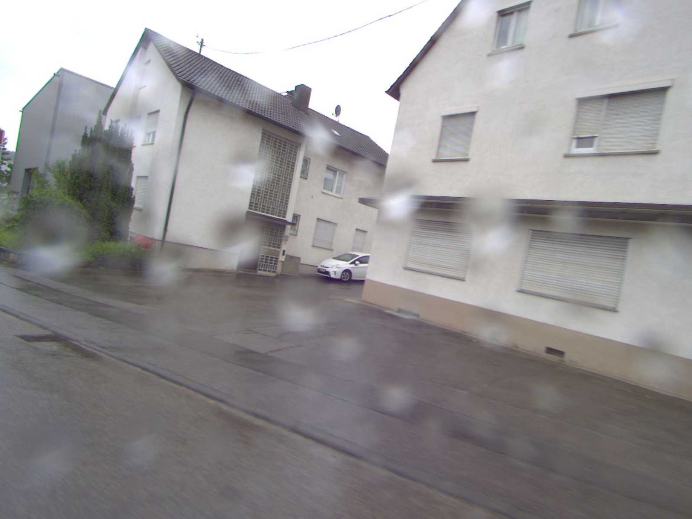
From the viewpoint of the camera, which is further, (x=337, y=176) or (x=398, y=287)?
(x=337, y=176)

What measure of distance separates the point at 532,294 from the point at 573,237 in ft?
5.11

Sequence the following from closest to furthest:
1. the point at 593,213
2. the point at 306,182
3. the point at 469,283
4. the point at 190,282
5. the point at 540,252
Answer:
the point at 593,213
the point at 540,252
the point at 469,283
the point at 190,282
the point at 306,182

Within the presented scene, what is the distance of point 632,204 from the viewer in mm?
8596

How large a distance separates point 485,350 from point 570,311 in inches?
85.7

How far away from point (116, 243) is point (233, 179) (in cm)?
523

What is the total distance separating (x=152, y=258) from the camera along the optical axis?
51.3ft

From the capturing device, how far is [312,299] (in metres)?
13.2

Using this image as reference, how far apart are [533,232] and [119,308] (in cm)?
937

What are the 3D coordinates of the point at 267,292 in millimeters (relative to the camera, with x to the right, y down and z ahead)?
(-2495, 1023, 13720)

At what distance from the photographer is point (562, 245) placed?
31.6 feet

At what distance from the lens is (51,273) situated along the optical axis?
43.5 feet

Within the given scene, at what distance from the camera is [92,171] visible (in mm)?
16102

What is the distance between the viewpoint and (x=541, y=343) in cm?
961

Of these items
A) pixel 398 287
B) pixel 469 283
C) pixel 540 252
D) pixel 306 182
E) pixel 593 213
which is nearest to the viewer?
pixel 593 213

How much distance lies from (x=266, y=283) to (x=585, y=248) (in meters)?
11.2

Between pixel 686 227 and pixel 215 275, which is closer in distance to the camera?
pixel 686 227

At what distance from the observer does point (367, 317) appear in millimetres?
11061

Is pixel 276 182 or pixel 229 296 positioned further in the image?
pixel 276 182

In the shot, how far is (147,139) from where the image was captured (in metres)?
19.8

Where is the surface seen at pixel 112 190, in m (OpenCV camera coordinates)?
(-8.71, -2.47, 16.45)

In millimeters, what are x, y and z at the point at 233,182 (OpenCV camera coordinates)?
(-4772, -3132, 18515)

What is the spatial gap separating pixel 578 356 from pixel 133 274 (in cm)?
1384
